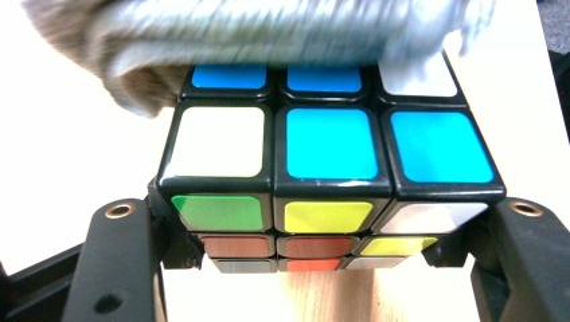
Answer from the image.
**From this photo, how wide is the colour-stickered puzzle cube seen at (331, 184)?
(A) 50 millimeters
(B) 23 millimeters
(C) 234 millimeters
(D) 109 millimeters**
B

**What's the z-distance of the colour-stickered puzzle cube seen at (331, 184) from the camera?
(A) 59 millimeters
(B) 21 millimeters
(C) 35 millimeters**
A

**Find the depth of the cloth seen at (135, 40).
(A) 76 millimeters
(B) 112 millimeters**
A

